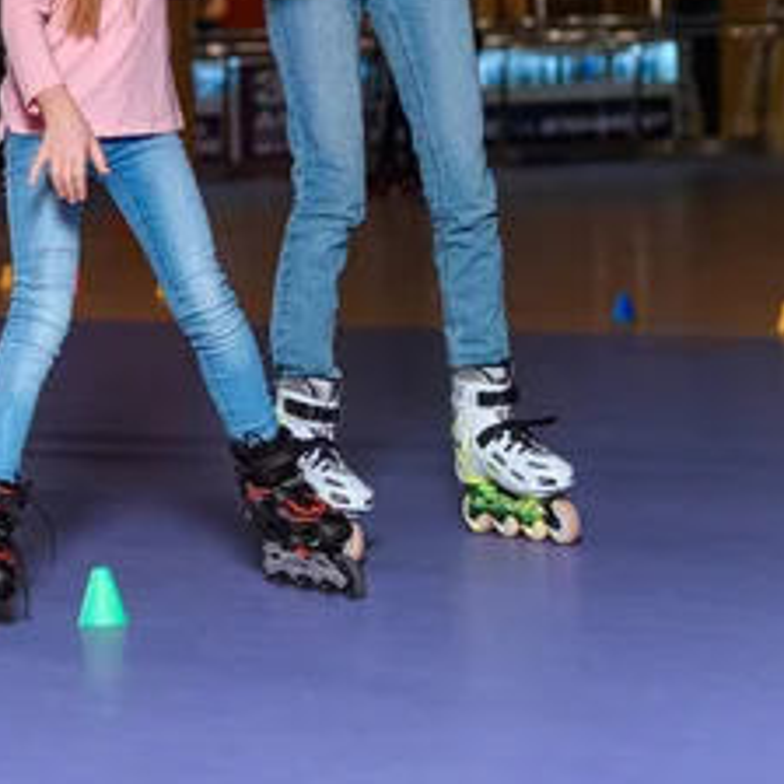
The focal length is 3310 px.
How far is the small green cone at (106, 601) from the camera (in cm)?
413.3
